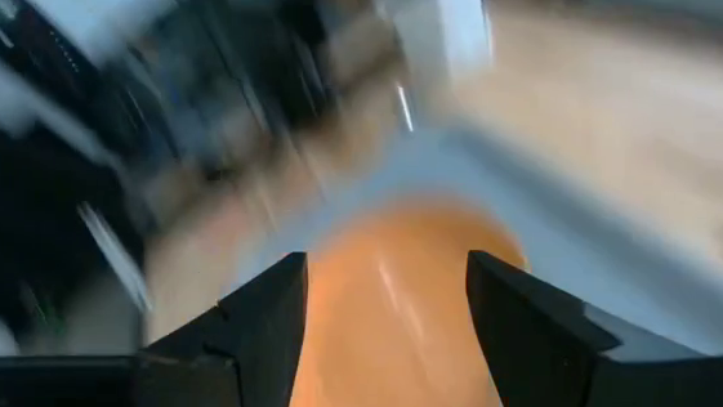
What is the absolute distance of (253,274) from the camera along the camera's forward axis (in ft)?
1.82

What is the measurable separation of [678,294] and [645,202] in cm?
8.7

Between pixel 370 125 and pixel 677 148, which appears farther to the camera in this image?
pixel 370 125

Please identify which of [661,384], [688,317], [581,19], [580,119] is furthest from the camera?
[581,19]

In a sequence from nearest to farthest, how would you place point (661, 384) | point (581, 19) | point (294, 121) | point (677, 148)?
1. point (661, 384)
2. point (677, 148)
3. point (581, 19)
4. point (294, 121)

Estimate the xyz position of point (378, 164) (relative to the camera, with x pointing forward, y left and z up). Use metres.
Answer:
(0.573, -0.023, 0.055)

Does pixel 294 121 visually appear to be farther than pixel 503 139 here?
Yes

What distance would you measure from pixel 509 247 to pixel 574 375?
1.087 ft

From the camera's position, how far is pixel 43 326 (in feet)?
2.42

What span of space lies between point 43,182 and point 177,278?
239mm

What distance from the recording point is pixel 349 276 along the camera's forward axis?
0.47m

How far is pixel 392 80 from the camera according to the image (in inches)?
27.61

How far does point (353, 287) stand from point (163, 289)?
14.08 inches

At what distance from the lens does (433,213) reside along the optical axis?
0.44 metres

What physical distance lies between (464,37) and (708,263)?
38.6 cm

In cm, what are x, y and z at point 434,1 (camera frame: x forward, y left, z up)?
(51.1, -9.1, 25.1)

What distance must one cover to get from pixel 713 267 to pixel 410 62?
52.3cm

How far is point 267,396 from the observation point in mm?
71

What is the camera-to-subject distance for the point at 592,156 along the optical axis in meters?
0.41

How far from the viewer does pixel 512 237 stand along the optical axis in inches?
15.65

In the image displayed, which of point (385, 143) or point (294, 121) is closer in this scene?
point (385, 143)

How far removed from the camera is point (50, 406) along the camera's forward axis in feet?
0.11

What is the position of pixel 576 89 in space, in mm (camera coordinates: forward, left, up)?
(481, -249, 133)
